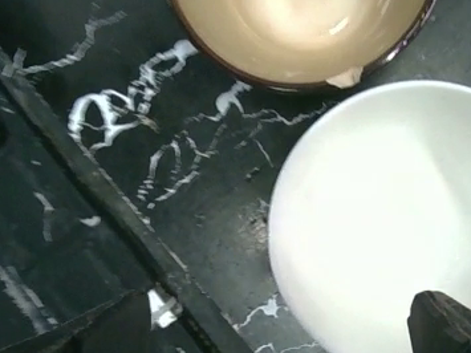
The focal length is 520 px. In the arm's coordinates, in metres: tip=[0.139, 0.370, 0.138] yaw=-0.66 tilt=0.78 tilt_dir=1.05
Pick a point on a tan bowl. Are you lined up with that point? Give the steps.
Tan bowl: pixel (300, 3)
Going straight down, the gripper lands at: (305, 264)
Error right in the image ≈ -0.008 m
Error up in the image ≈ 0.118 m
Image right, in the arm's axes = (cos(yaw), sin(yaw)) = (cos(-0.66), sin(-0.66)) = (0.790, -0.613)
Image up, in the arm's axes = (-sin(yaw), cos(yaw)) = (0.613, 0.790)
Move = error right × image right + error up × image up = -0.008 × (0.790, -0.613) + 0.118 × (0.613, 0.790) = (0.066, 0.098) m
New position = tip + move = (0.139, 0.370) + (0.066, 0.098) = (0.205, 0.468) m
Distance to move = √(0.066² + 0.098²) = 0.118 m
Lined up (within 0.02 m)? 0.118 ≥ 0.02, so no
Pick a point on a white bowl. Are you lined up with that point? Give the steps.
White bowl: pixel (421, 186)
Going straight down, the gripper lands at: (305, 264)
Error right in the image ≈ 0.050 m
Error up in the image ≈ 0.033 m
Image right, in the arm's axes = (cos(yaw), sin(yaw)) = (cos(-0.66), sin(-0.66)) = (0.790, -0.613)
Image up, in the arm's axes = (-sin(yaw), cos(yaw)) = (0.613, 0.790)
Move = error right × image right + error up × image up = 0.050 × (0.790, -0.613) + 0.033 × (0.613, 0.790) = (0.060, -0.005) m
New position = tip + move = (0.139, 0.370) + (0.060, -0.005) = (0.199, 0.365) m
Distance to move = √(0.060² + (-0.005)²) = 0.060 m
Lined up (within 0.02 m)? 0.060 ≥ 0.02, so no
